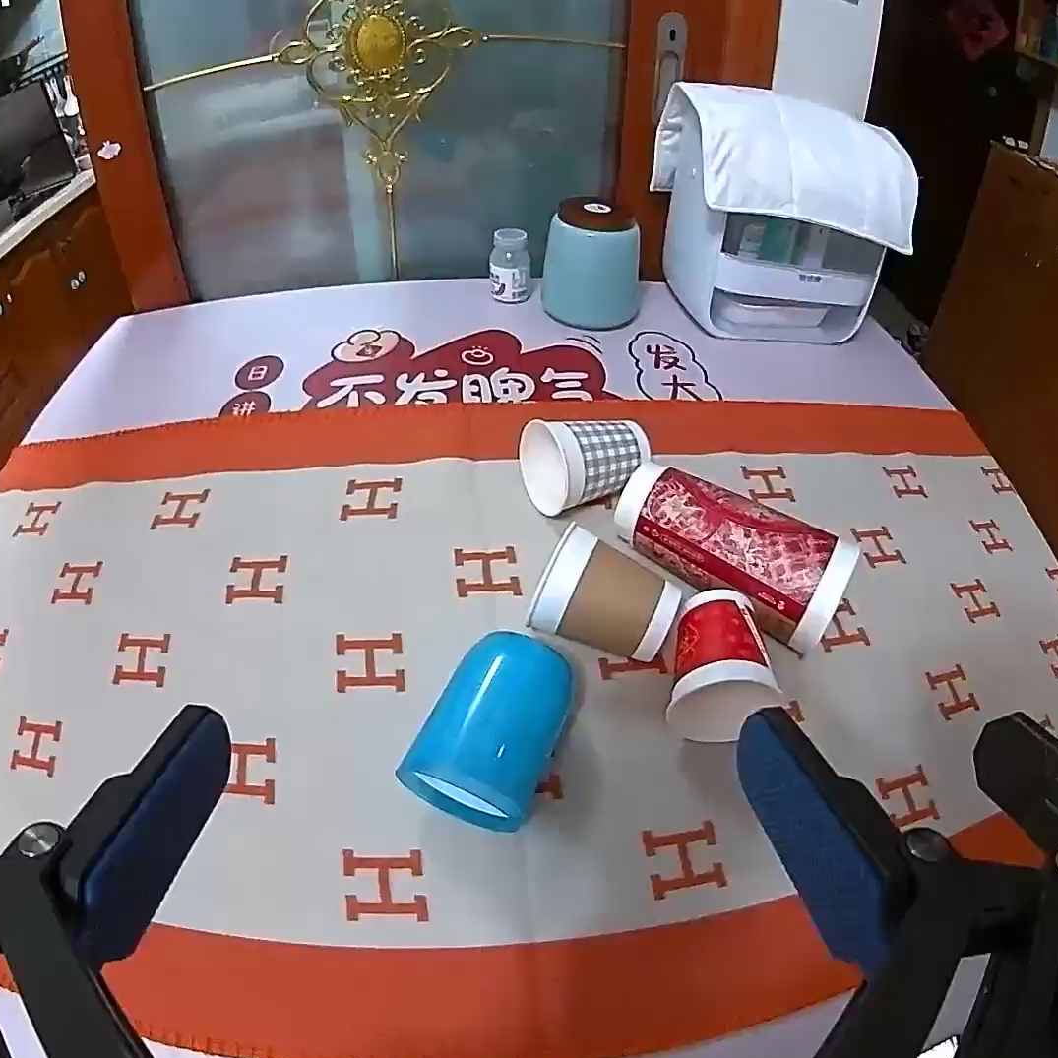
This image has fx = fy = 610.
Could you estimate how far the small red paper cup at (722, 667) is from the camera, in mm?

Roughly 325 millimetres

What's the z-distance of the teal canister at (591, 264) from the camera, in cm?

Roughly 61.6 centimetres

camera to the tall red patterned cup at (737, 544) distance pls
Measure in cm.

Roughly 38.1 centimetres

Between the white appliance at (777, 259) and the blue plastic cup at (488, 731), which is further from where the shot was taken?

The white appliance

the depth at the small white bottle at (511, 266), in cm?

Roughly 69.0 centimetres

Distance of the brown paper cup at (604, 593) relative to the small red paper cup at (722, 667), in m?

Roughly 0.088 metres

